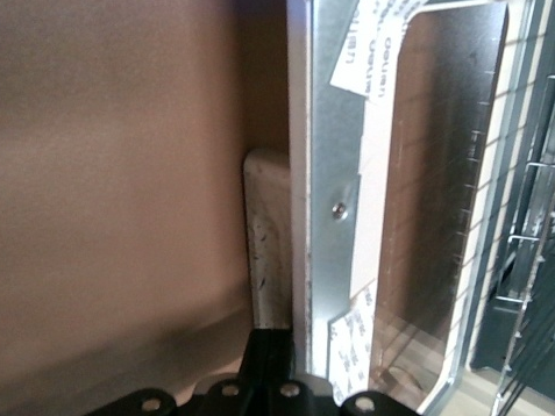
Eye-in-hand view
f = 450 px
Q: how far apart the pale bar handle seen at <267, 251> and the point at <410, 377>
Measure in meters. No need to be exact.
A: 0.19 m
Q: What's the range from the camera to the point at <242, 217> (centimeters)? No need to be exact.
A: 14 cm
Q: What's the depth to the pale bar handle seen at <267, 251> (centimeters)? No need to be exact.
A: 14 cm
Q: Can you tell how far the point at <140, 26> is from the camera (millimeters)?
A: 101 mm
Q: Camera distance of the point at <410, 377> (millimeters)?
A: 278 mm
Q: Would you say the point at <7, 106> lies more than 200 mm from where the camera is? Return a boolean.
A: false
